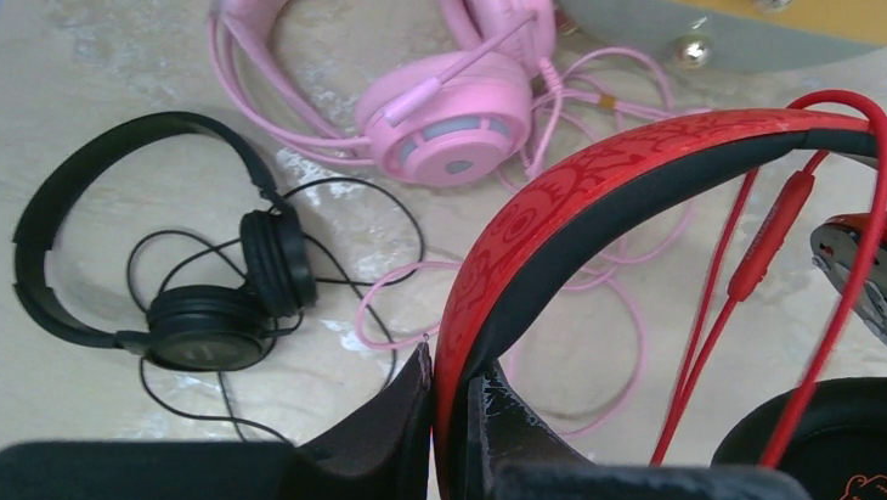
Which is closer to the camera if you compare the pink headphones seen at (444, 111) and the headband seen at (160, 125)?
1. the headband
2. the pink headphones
2
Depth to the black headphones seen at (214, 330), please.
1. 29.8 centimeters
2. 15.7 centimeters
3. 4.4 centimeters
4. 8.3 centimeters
1
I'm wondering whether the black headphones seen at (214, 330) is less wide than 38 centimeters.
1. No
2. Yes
2
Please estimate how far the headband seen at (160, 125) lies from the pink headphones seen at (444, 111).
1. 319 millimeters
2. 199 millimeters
2
